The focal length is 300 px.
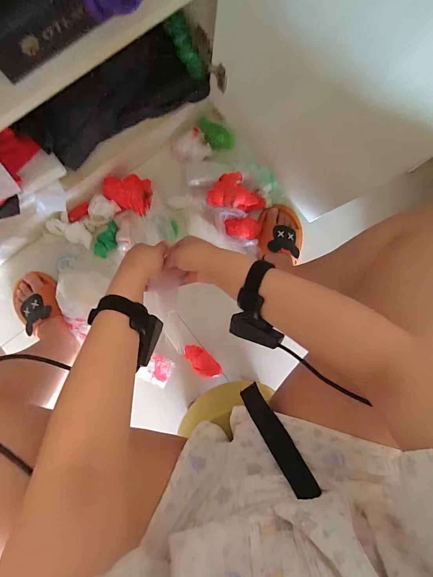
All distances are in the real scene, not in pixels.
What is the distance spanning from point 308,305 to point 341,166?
0.431 m

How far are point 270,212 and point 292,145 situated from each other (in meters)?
0.155

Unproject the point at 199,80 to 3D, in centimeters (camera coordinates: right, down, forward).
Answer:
(-3.6, -42.6, 61.9)

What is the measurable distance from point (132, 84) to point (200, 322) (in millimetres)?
522

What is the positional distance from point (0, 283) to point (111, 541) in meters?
0.703

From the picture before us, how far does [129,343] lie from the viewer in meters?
0.344

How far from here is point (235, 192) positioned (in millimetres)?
655

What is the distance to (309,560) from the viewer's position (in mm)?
224

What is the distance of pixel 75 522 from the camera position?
9.45 inches

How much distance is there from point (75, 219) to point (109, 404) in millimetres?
555

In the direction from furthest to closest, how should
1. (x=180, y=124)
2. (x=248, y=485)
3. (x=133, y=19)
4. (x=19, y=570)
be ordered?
(x=180, y=124) > (x=133, y=19) > (x=248, y=485) > (x=19, y=570)

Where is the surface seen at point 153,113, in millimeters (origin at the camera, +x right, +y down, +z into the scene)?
(-133, -370, 640)

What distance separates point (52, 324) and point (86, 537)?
1.592 ft

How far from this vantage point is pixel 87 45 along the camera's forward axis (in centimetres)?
39.3

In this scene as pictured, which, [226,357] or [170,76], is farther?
[226,357]

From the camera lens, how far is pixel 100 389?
0.287 m

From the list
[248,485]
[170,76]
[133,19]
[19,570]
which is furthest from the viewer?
[170,76]

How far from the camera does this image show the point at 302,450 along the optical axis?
37.9 centimetres

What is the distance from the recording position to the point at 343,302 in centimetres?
31.1

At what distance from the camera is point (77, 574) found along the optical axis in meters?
0.229

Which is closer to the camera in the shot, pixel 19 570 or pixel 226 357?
pixel 19 570

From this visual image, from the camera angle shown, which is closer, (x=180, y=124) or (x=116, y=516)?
(x=116, y=516)

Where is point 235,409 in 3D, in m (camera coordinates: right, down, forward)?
(0.031, 0.197, 0.492)
